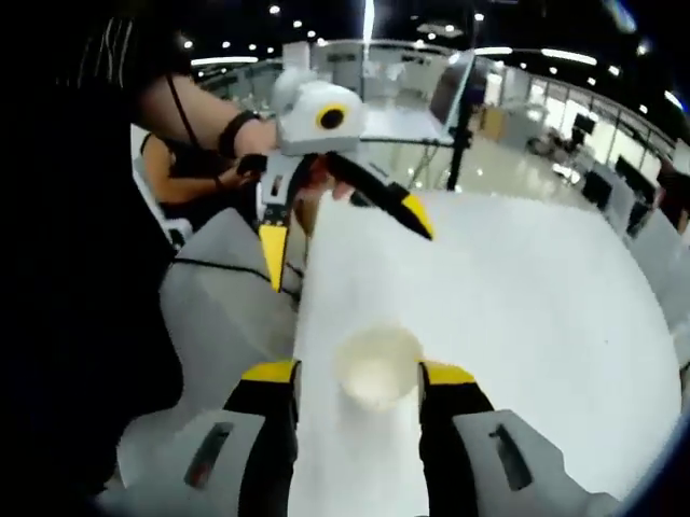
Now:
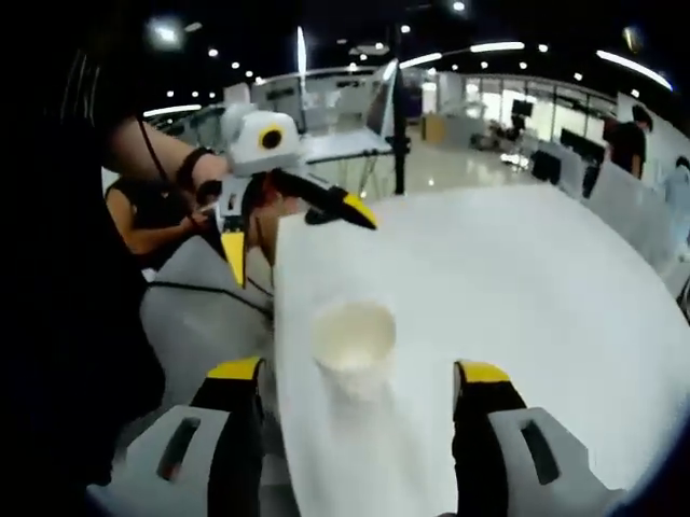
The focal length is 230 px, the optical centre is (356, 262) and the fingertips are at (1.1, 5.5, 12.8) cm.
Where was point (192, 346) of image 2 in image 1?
[213, 328]
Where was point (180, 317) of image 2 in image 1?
[203, 297]
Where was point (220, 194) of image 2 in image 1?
[264, 172]
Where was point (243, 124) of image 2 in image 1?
[298, 97]
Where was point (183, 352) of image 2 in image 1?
[203, 335]
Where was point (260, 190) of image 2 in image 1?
[308, 168]
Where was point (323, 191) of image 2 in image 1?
[382, 186]
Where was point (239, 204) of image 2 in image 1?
[285, 189]
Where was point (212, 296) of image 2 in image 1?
[240, 276]
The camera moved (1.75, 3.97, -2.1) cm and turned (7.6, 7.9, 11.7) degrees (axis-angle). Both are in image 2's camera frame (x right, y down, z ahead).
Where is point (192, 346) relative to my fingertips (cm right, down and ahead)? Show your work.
In image 1: (213, 328)
Lens distortion: significant, but it mostly cancels in the depth
Corrected for the turn = (213, 328) rotated by (-7.6, -7.9, -11.7) degrees = (177, 408)
Shift in y = 408 - 346 = 62 px
Pixels from centre = 408 - 262 = 146 px
Depth = (focal length * move down - pixels from centre * move ahead) / shift = (230 * 3.97 - 146 * (-2.1)) / 62 = (913.1 - (-306.6)) / 62 = 1219.7 / 62 = 19.7 cm
Right of the camera ~ -18.6 cm
Down from the camera ~ 9.5 cm
From the fingertips = (right, down, depth) - fingertips = (-18.6, 9.5, 19.7) - (1.1, 5.5, 12.8) = (-19.7, 4.0, 6.9) cm
Is that point where the fingertips would close? no
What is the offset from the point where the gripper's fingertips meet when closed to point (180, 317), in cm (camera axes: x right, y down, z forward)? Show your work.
In image 1: (203, 297)
Lens distortion: significant, but it mostly cancels in the depth
Corrected for the turn = (203, 297) rotated by (-7.6, -7.9, -11.7) degrees = (160, 374)
Shift in y = 374 - 317 = 57 px
Pixels from centre = 374 - 262 = 112 px
Depth = (focal length * move down - pixels from centre * move ahead) / shift = (230 * 3.97 - 112 * (-2.1)) / 57 = (913.1 - (-235.2)) / 57 = 1148.3 / 57 = 20.1 cm
Right of the camera ~ -20.3 cm
Down from the camera ~ 6.3 cm
From the fingertips = (right, down, depth) - fingertips = (-20.3, 6.3, 20.1) - (1.1, 5.5, 12.8) = (-21.4, 0.8, 7.3) cm
Is that point where the fingertips would close? no
